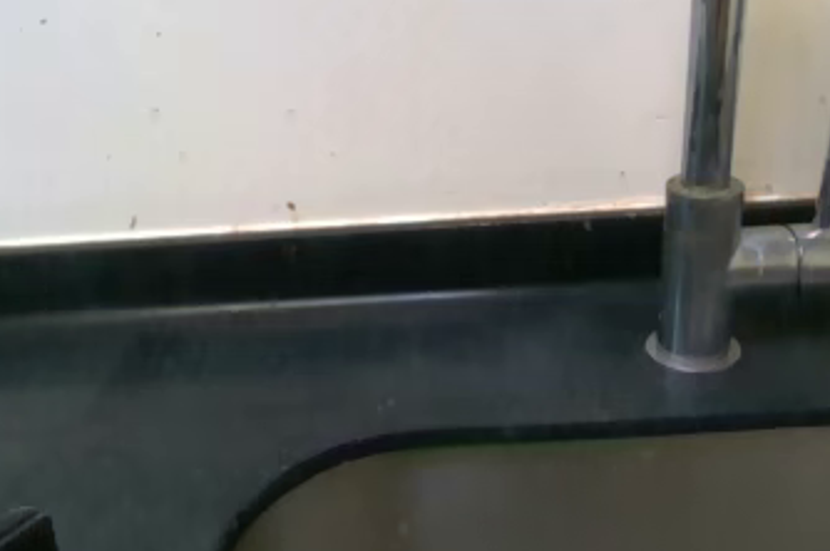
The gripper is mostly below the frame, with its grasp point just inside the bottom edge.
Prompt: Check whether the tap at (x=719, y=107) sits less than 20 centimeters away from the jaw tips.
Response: nope

